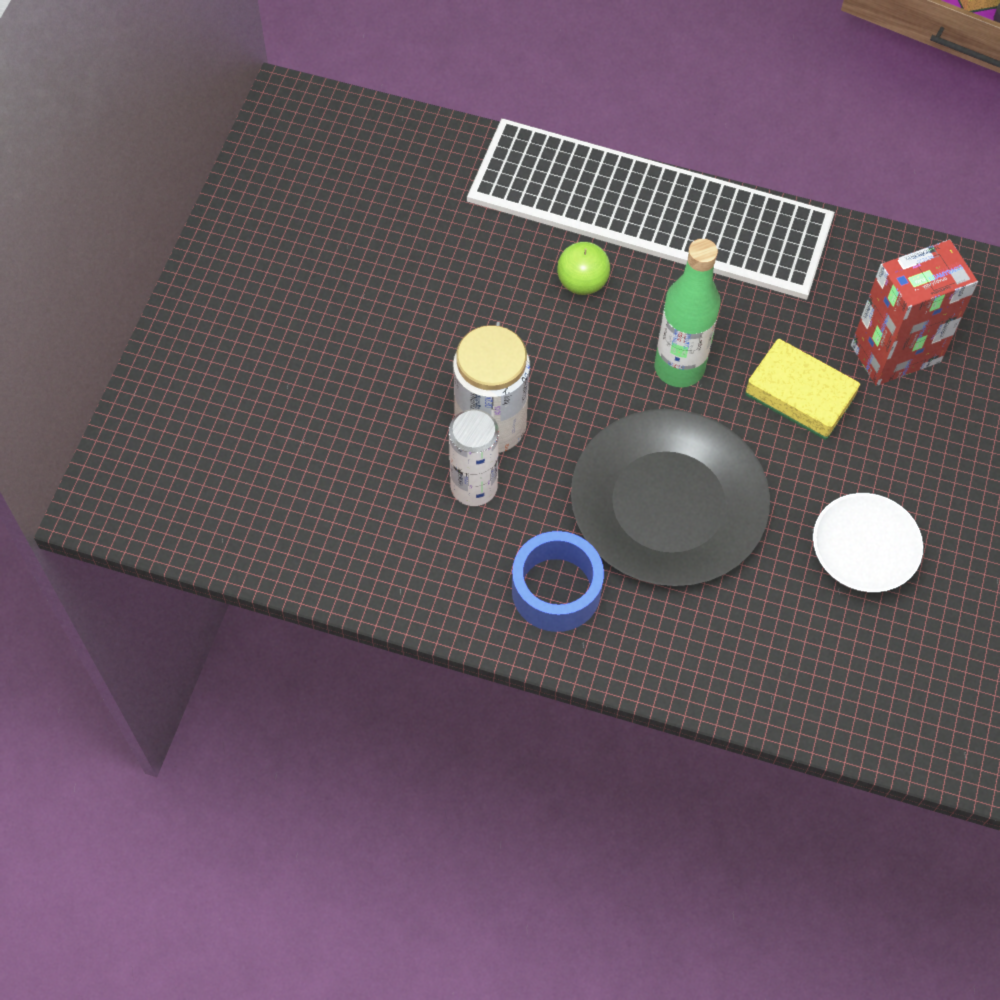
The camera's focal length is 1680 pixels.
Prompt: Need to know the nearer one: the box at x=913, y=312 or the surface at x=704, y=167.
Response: Comparing the box at x=913, y=312 and the surface at x=704, y=167, the smaller distance from the camera belongs to the box at x=913, y=312.

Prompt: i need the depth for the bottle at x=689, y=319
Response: The range from the camera to the bottle at x=689, y=319 is 1.85 metres.

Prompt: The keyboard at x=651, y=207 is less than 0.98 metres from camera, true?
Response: No.

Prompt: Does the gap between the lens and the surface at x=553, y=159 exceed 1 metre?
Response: Yes.

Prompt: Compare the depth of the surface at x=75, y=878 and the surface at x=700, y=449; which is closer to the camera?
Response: Comparing the surface at x=75, y=878 and the surface at x=700, y=449, the smaller distance from the camera belongs to the surface at x=700, y=449.

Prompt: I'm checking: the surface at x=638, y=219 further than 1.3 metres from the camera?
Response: Yes.

